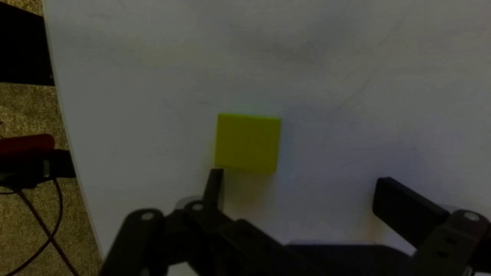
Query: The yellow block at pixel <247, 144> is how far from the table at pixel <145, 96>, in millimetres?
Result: about 66 mm
